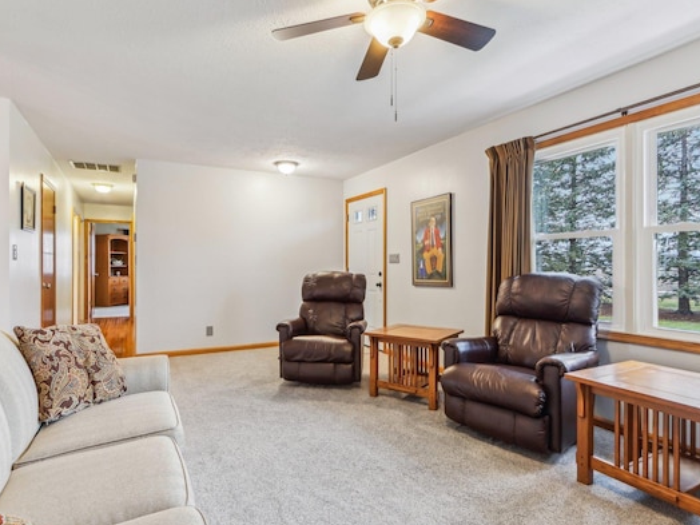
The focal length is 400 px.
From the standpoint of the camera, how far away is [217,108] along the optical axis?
3306 mm

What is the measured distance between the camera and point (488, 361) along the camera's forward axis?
3032 millimetres

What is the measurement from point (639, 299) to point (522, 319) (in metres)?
0.72

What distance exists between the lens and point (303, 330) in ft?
13.4

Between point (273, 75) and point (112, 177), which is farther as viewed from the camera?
point (112, 177)

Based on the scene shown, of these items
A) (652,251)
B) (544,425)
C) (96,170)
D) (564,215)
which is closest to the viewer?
(544,425)

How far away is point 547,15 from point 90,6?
7.79ft

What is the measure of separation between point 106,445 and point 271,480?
2.98 ft

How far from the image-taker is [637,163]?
2794 millimetres

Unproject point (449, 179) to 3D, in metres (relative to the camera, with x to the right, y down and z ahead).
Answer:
(1.04, -0.87, 4.28)

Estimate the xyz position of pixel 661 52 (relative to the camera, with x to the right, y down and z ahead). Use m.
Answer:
(1.94, -1.31, 2.59)

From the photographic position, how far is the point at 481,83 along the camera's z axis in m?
2.98

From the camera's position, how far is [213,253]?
521cm

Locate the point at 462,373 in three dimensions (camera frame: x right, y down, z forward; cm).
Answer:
(74, 73, 268)

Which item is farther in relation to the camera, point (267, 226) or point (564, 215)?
point (267, 226)

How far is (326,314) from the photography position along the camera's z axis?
13.7 ft

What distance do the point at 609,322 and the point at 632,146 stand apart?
123cm

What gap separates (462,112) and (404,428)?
264cm

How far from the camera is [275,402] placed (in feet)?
10.7

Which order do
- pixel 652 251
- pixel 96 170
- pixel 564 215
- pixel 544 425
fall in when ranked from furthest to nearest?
pixel 96 170 → pixel 564 215 → pixel 652 251 → pixel 544 425

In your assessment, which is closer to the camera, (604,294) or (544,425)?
(544,425)

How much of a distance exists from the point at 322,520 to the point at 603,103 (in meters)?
3.22

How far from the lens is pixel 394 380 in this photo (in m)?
3.52
